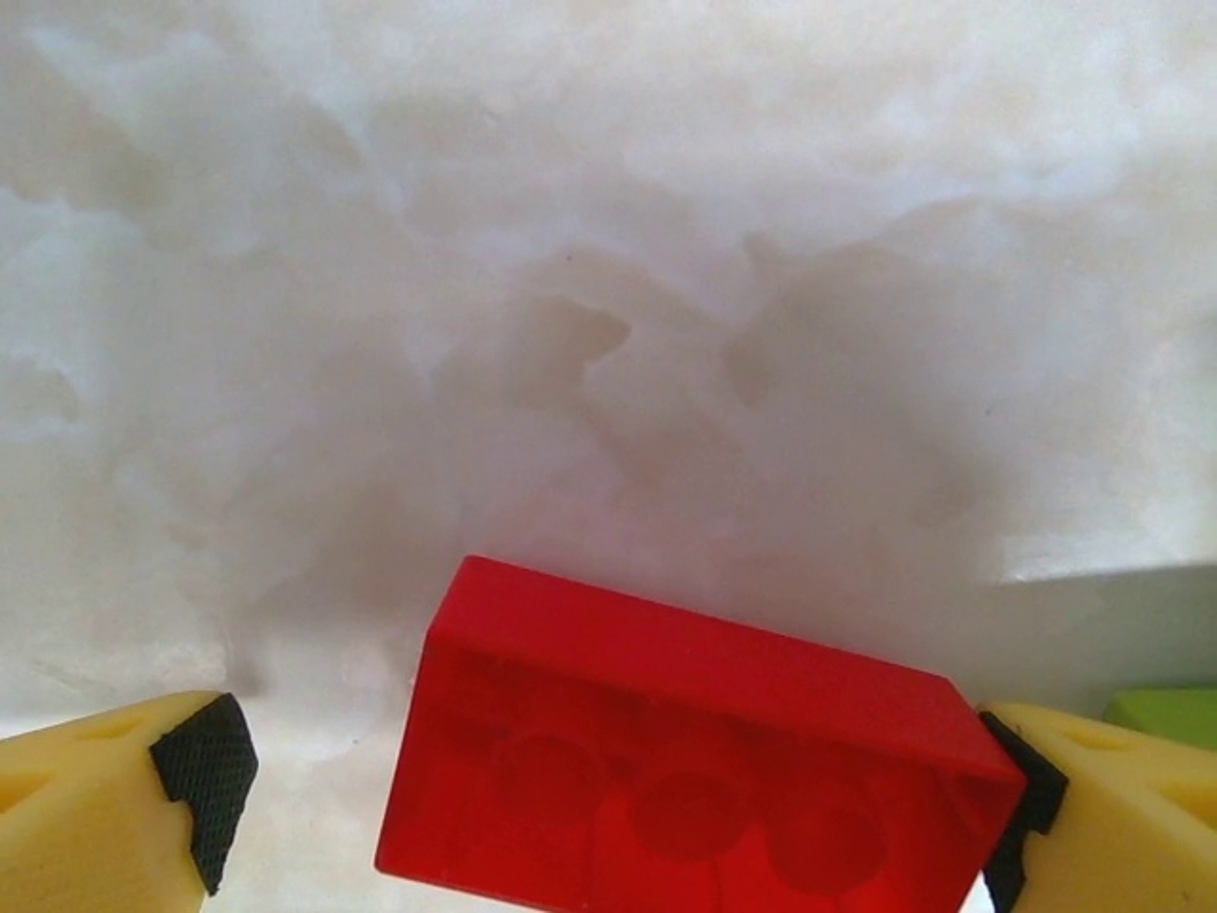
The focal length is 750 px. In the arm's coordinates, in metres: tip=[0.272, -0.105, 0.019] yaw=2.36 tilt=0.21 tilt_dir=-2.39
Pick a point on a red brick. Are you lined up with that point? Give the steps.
Red brick: at (685, 761)
Going straight down, the gripper lands at: (602, 735)
Gap right in the image ≈ 0.009 m
Gap up in the image ≈ 0.006 m (measured parallel to the ground, though from here the point appears below the landing spot)
Image right, in the arm's axes = (cos(yaw), sin(yaw)) = (cos(2.36), sin(2.36)) = (-0.710, 0.704)
Image up, in the arm's axes = (-sin(yaw), cos(yaw)) = (-0.704, -0.710)
Move = gap right * image right + gap up * image up = 0.009 * (-0.710, 0.704) + 0.006 * (-0.704, -0.710) = (-0.011, 0.002) m
New position = tip + move = (0.272, -0.105) + (-0.011, 0.002) = (0.261, -0.103) m
Distance to move = sqrt((-0.011)^2 + 0.002^2) = 0.011 m
Lined up (within 0.02 m)? 0.011 < 0.02, so yes
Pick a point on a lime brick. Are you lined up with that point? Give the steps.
Lime brick: at (1164, 712)
Going straight down, the gripper lands at: (602, 735)
Gap right in the image ≈ 0.071 m
Gap up in the image ≈ 0.004 m
Image right, in the arm's axes = (cos(yaw), sin(yaw)) = (cos(2.36), sin(2.36)) = (-0.710, 0.704)
Image up, in the arm's axes = (-sin(yaw), cos(yaw)) = (-0.704, -0.710)
Move = gap right * image right + gap up * image up = 0.071 * (-0.710, 0.704) + 0.004 * (-0.704, -0.710) = (-0.053, 0.047) m
New position = tip + move = (0.272, -0.105) + (-0.053, 0.047) = (0.219, -0.058) m
Distance to move = sqrt((-0.053)^2 + 0.047^2) = 0.071 m
Lined up (within 0.02 m)? 0.071 >= 0.02, so no
